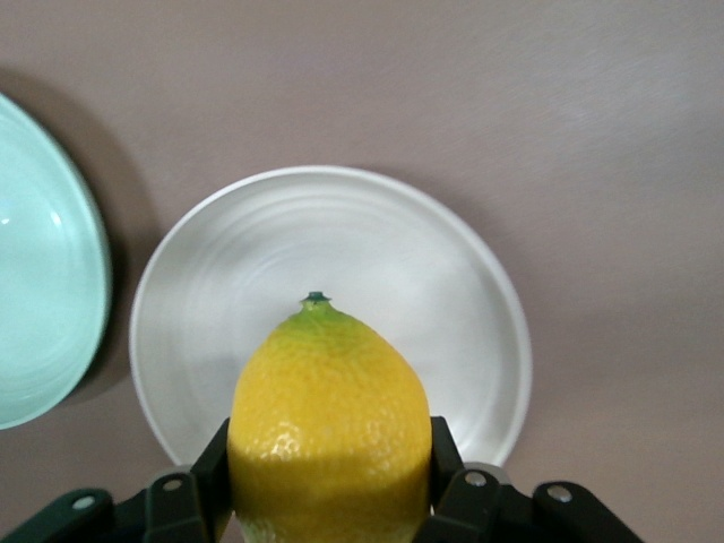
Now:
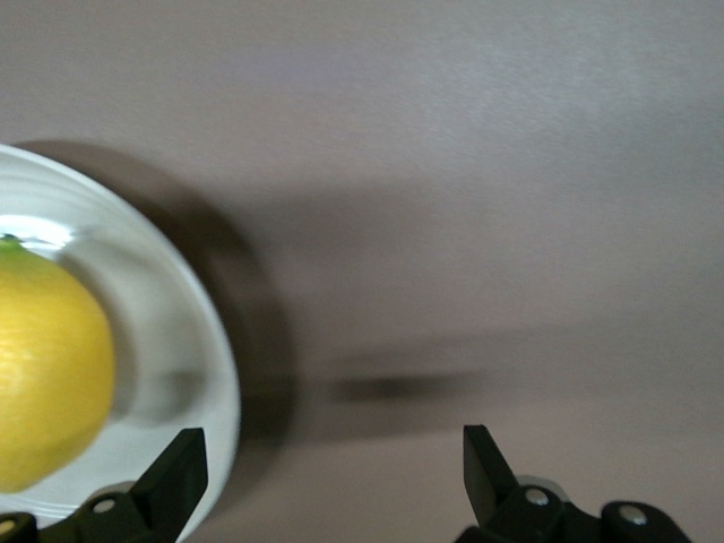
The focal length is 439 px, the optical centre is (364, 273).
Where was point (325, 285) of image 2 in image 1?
[564, 286]
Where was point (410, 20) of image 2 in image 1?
[659, 62]
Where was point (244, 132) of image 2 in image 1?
[506, 158]
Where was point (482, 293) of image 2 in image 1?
[707, 291]
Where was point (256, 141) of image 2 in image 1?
[515, 165]
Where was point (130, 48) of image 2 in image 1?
[415, 92]
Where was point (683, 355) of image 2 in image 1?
out of view
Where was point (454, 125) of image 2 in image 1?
[692, 147]
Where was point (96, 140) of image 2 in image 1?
[377, 167]
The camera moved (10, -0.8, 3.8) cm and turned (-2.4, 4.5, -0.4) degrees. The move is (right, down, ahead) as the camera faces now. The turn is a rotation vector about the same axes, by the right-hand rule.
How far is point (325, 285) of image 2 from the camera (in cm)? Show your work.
Same point in image 1: (564, 286)
Lens distortion: small
Without the rotation = (564, 286) rotated by (2.4, -4.5, 0.4) degrees = (524, 269)
Shift in x = 524 - 325 = 199 px
Pixels from centre = 524 - 364 = 160 px
Depth = (focal length * move right - pixels from centre * move ahead) / shift = (439 * 10 - 160 * 3.8) / 199 = (4390 - 608) / 199 = 3782 / 199 = 19.0 cm
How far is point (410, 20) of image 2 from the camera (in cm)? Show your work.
Same point in image 1: (659, 62)
Lens distortion: small
Without the rotation = (659, 62) rotated by (2.4, -4.5, 0.4) degrees = (618, 52)
Shift in x = 618 - 410 = 208 px
Pixels from centre = 618 - 364 = 254 px
Depth = (focal length * move right - pixels from centre * move ahead) / shift = (439 * 10 - 254 * 3.8) / 208 = (4390 - 965.2) / 208 = 3424.8 / 208 = 16.5 cm
